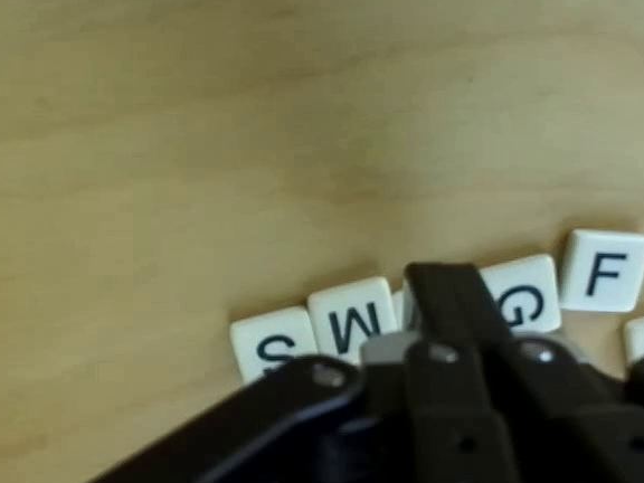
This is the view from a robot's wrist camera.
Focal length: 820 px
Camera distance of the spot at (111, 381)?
about 18.7 centimetres
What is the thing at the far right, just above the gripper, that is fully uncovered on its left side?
It is a whitish tile with the letter F on it.
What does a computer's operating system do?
Manages hardware and runs programs
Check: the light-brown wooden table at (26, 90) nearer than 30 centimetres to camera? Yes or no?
yes
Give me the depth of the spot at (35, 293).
about 17.6 centimetres
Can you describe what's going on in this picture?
A dark gripper reaches in from the bottom of the view over a pale wooden surface. Several whitish tiles with dark letters lie in a rough row near it, some of them partly hidden. The rest of the surface is bare.
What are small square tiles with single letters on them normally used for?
Spelling words in a word game
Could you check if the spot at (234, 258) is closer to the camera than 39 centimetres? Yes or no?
yes
